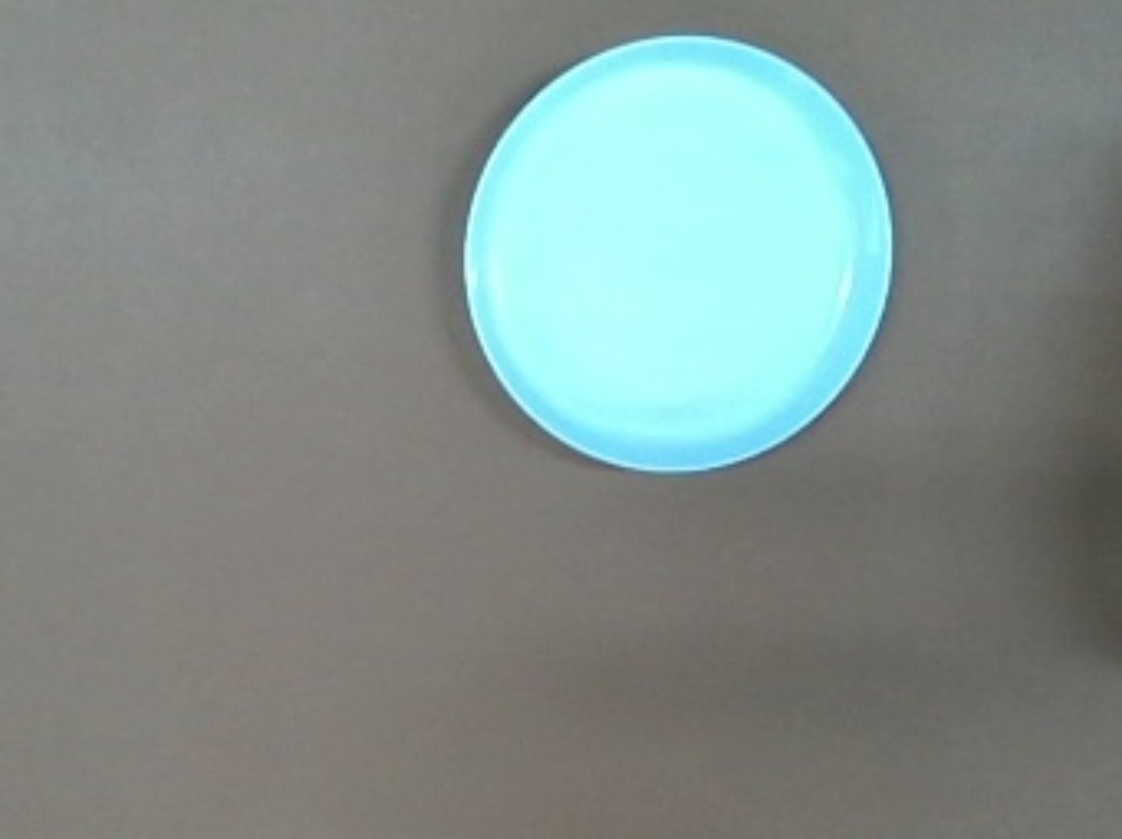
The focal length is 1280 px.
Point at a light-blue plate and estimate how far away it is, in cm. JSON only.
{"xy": [682, 205], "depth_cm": 56.2}
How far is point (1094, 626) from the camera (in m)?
0.604
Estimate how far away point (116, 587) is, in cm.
60.7
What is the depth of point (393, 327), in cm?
58.0
